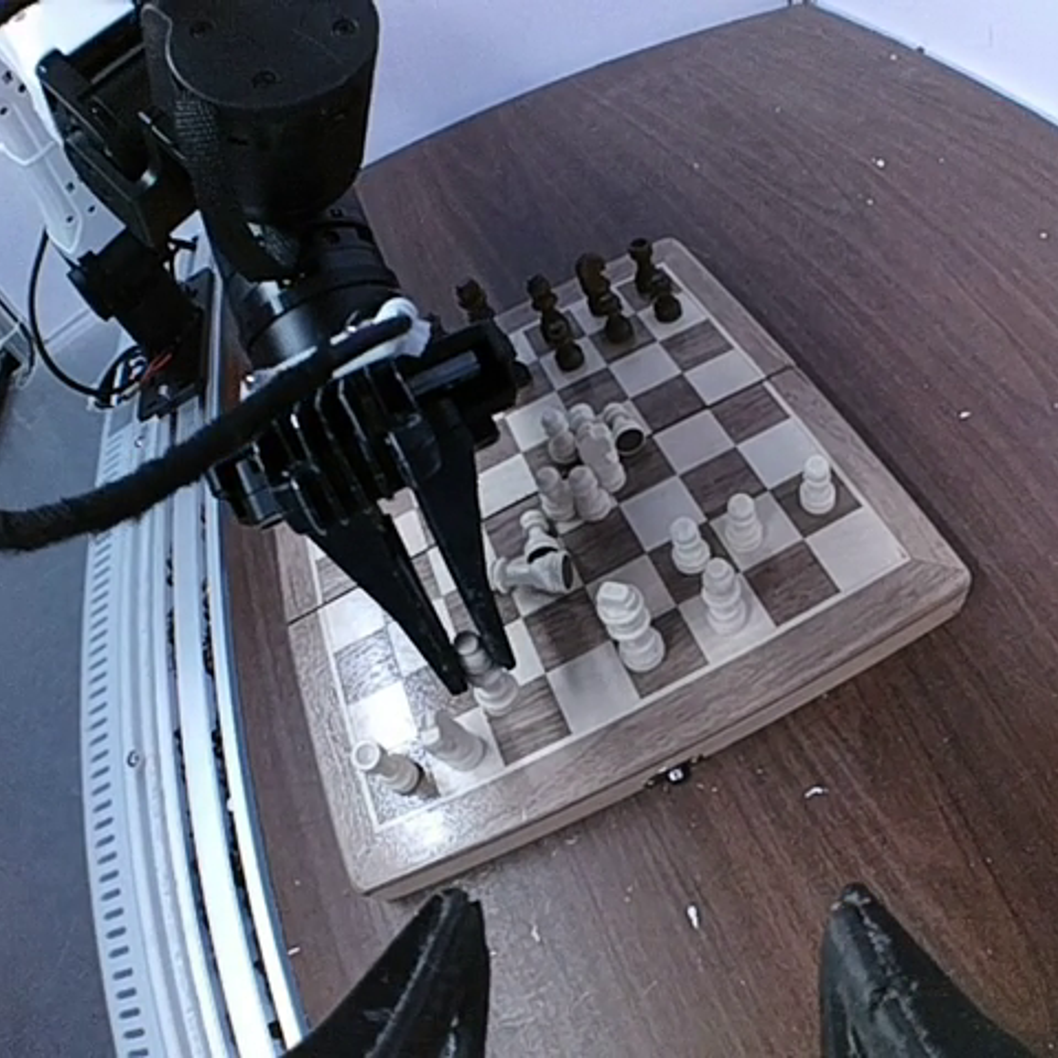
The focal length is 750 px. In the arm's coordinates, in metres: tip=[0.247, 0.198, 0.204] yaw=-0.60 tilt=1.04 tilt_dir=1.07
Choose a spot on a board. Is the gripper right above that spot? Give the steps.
Board: pixel (854, 583)
Going straight down, the gripper lands at: (739, 959)
Offset right in the image ≈ 0.058 m
Offset up in the image ≈ 0.143 m
Image right, in the arm's axes = (cos(yaw), sin(yaw)) = (cos(-0.60), sin(-0.60)) = (0.825, -0.565)
Image up, in the arm's axes = (-sin(yaw), cos(yaw)) = (0.565, 0.825)
Move = offset right · image right + offset up · image up = 0.058 · (0.825, -0.565) + 0.143 · (0.565, 0.825) = (0.129, 0.085) m
Goal = tip + move = (0.247, 0.198) + (0.129, 0.085) = (0.376, 0.283) m
Length of the move = √(0.129² + 0.085²) = 0.154 m
Lined up (within 0.02 m)? 0.154 ≥ 0.02, so no
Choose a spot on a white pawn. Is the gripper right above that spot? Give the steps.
White pawn: pixel (818, 494)
Going straight down, the gripper lands at: (739, 959)
Offset right in the image ≈ 0.050 m
Offset up in the image ≈ 0.181 m
Image right, in the arm's axes = (cos(yaw), sin(yaw)) = (cos(-0.60), sin(-0.60)) = (0.825, -0.565)
Image up, in the arm's axes = (-sin(yaw), cos(yaw)) = (0.565, 0.825)
Move = offset right · image right + offset up · image up = 0.050 · (0.825, -0.565) + 0.181 · (0.565, 0.825) = (0.144, 0.121) m
Goal = tip + move = (0.247, 0.198) + (0.144, 0.121) = (0.391, 0.319) m
Length of the move = √(0.144² + 0.121²) = 0.188 m
Lined up (within 0.02 m)? 0.188 ≥ 0.02, so no
